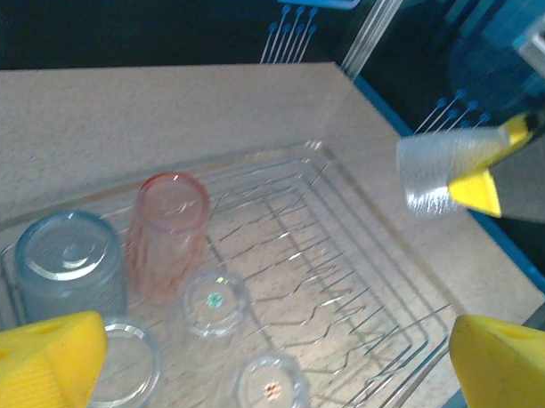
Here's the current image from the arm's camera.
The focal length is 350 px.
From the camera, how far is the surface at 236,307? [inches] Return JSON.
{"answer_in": 12.1}
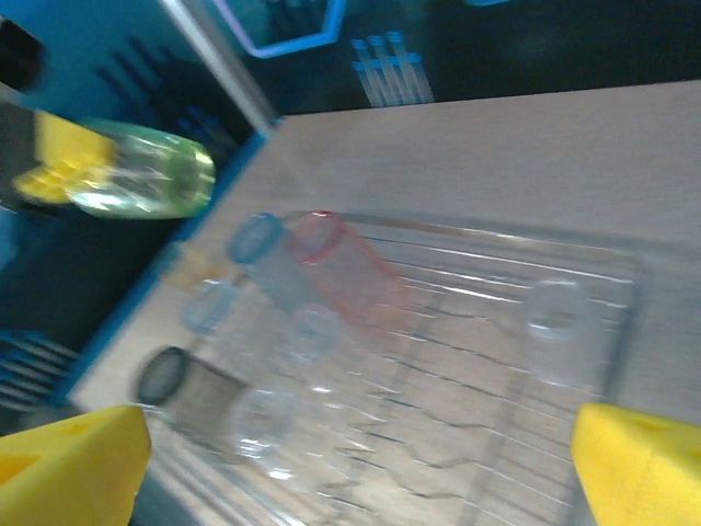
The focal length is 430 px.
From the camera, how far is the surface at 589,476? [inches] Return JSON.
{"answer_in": 3.4}
